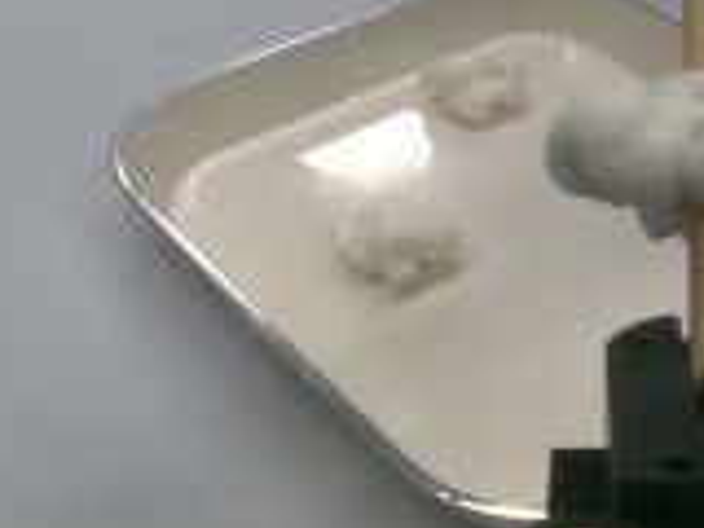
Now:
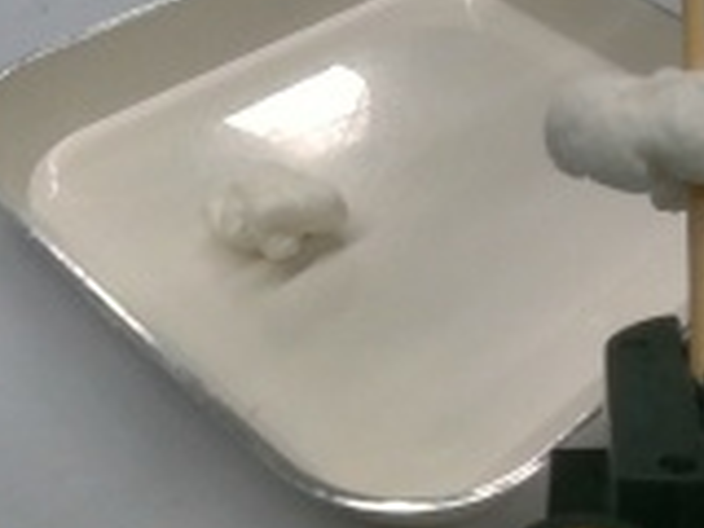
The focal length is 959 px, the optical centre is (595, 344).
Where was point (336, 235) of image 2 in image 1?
[450, 262]
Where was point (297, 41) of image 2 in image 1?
[414, 82]
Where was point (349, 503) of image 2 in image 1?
[470, 505]
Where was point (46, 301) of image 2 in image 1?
[188, 310]
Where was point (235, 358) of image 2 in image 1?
[358, 370]
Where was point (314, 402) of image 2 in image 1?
[430, 413]
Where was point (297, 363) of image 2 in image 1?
[414, 376]
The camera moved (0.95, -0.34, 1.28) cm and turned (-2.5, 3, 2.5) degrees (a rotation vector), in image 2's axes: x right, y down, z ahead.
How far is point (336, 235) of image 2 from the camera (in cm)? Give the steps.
In image 1: (450, 262)
Lens distortion: small
With the camera's turn undone = (450, 262) rotated by (2.5, -3, -2.5) degrees = (393, 226)
Shift in x = 393 - 336 = 57 px
Pixels from centre = 393 - 595 = -202 px
Depth = (focal length * move right - pixels from centre * move ahead) / shift = (959 * 0.95 - (-202) * 1.28) / 57 = (911.05 - (-258.56)) / 57 = 1169.61 / 57 = 20.5 cm
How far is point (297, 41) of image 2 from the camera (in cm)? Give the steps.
In image 1: (414, 82)
Lens distortion: small
With the camera's turn undone = (414, 82) rotated by (2.5, -3, -2.5) degrees = (346, 43)
Shift in x = 346 - 297 = 49 px
Pixels from centre = 346 - 595 = -249 px
Depth = (focal length * move right - pixels from centre * move ahead) / shift = (959 * 0.95 - (-249) * 1.28) / 49 = (911.05 - (-318.72)) / 49 = 1229.77 / 49 = 25.1 cm
